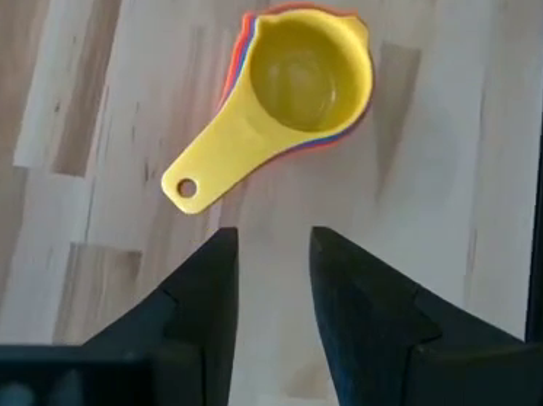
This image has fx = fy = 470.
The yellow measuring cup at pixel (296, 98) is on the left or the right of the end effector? Right
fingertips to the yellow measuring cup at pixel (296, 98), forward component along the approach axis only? Roughly 19.1 cm
